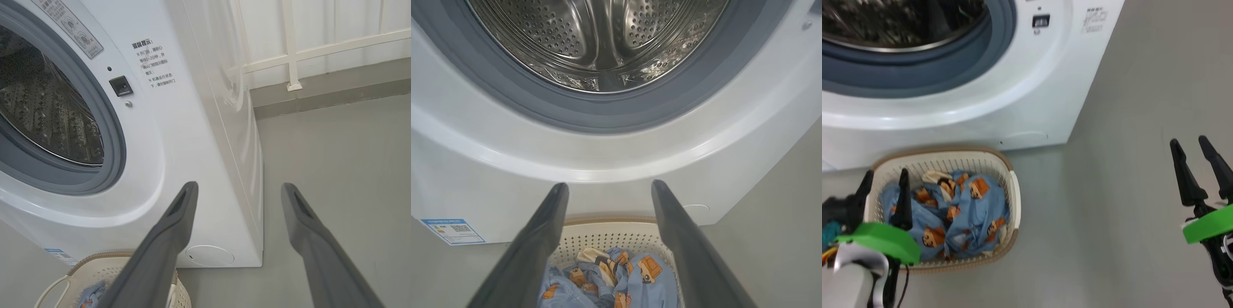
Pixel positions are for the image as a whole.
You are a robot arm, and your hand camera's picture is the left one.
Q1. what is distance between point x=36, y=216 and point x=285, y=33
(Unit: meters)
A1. 1.014

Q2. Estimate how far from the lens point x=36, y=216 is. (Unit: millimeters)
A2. 477

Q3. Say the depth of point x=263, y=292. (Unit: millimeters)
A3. 423

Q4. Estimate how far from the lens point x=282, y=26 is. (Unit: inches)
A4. 33.7

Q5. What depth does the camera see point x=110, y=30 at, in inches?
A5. 8.1

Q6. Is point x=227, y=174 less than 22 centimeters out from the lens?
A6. nope

